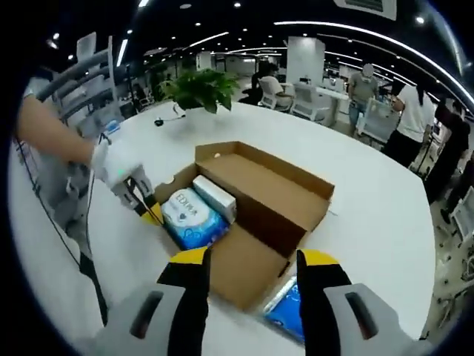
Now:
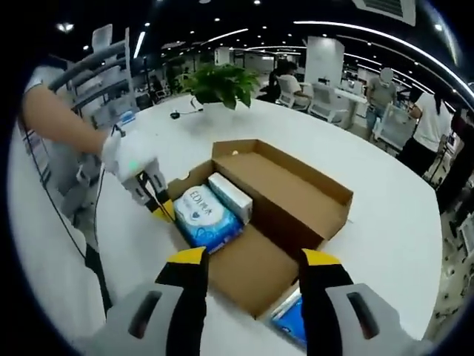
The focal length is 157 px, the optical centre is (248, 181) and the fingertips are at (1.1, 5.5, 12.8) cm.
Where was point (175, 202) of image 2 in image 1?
[162, 205]
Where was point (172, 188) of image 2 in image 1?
[158, 192]
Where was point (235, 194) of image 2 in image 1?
[218, 195]
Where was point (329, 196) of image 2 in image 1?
[310, 191]
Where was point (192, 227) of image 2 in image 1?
[180, 228]
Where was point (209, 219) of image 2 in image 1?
[195, 220]
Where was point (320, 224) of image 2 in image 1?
[302, 218]
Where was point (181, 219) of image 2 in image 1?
[169, 221]
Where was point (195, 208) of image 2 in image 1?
[182, 209]
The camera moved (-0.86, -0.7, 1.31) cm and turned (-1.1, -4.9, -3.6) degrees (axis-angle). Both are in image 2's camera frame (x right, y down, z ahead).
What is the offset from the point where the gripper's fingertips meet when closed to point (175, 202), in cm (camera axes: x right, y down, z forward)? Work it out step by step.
In image 1: (162, 205)
Lens distortion: too large to triangulate
Estimated depth ≈ 30.5 cm
Right of the camera ≈ -15.6 cm
Down from the camera ≈ 4.4 cm
From the fingertips = (right, down, depth) − fingertips = (-15.6, 4.4, 30.5) − (1.1, 5.5, 12.8) = (-16.7, -1.1, 17.7) cm
Between the fingers? no
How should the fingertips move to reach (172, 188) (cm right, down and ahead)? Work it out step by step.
In image 1: (158, 192)
Lens distortion: too large to triangulate
Estimated depth ≈ 30.2 cm
Right of the camera ≈ -16.0 cm
Down from the camera ≈ 1.6 cm
From the fingertips = (right, down, depth) − fingertips = (-16.0, 1.6, 30.2) − (1.1, 5.5, 12.8) = (-17.1, -3.9, 17.4) cm
Between the fingers? no
